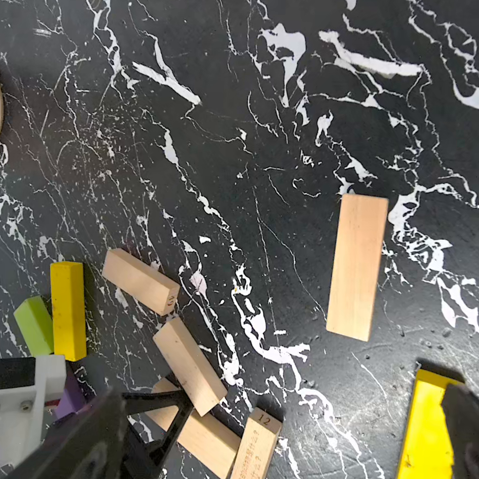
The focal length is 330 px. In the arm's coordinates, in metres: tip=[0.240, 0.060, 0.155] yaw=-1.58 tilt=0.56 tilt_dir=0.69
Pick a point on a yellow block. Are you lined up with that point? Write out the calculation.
Yellow block: at (65, 271)
Spot straight below the gripper: (364, 290)
Offset right in the image ≈ -0.287 m
Offset up in the image ≈ -0.009 m (as if seen from straight overhead; perspective puts the point's pixel above the landing spot)
Image right, in the arm's axes = (cos(yaw), sin(yaw)) = (cos(-1.58), sin(-1.58)) = (-0.009, -1.000)
Image up, in the arm's axes = (-sin(yaw), cos(yaw)) = (1.000, -0.009)
Move = offset right × image right + offset up × image up = -0.287 × (-0.009, -1.000) + (-0.009) × (1.000, -0.009) = (-0.006, 0.287) m
New position = tip + move = (0.240, 0.060) + (-0.006, 0.287) = (0.234, 0.347) m
Length of the move = √((-0.006)² + 0.287²) = 0.287 m
Lined up (within 0.02 m)? 0.287 ≥ 0.02, so no
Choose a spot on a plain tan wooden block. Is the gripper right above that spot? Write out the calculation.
Plain tan wooden block: at (361, 228)
Spot straight below the gripper: (364, 290)
Offset right in the image ≈ -0.001 m
Offset up in the image ≈ 0.038 m
Image right, in the arm's axes = (cos(yaw), sin(yaw)) = (cos(-1.58), sin(-1.58)) = (-0.009, -1.000)
Image up, in the arm's axes = (-sin(yaw), cos(yaw)) = (1.000, -0.009)
Move = offset right × image right + offset up × image up = -0.001 × (-0.009, -1.000) + 0.038 × (1.000, -0.009) = (0.038, 0.001) m
New position = tip + move = (0.240, 0.060) + (0.038, 0.001) = (0.278, 0.061) m
Length of the move = √(0.038² + 0.001²) = 0.038 m
Lined up (within 0.02 m)? 0.038 ≥ 0.02, so no
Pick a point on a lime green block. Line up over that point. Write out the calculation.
Lime green block: at (33, 317)
Spot straight below the gripper: (364, 290)
Offset right in the image ≈ -0.338 m
Offset up in the image ≈ -0.059 m
Image right, in the arm's axes = (cos(yaw), sin(yaw)) = (cos(-1.58), sin(-1.58)) = (-0.009, -1.000)
Image up, in the arm's axes = (-sin(yaw), cos(yaw)) = (1.000, -0.009)
Move = offset right × image right + offset up × image up = -0.338 × (-0.009, -1.000) + (-0.059) × (1.000, -0.009) = (-0.056, 0.339) m
New position = tip + move = (0.240, 0.060) + (-0.056, 0.339) = (0.184, 0.399) m
Length of the move = √((-0.056)² + 0.339²) = 0.344 m
Lined up already (within 0.02 m)? 0.344 ≥ 0.02, so no
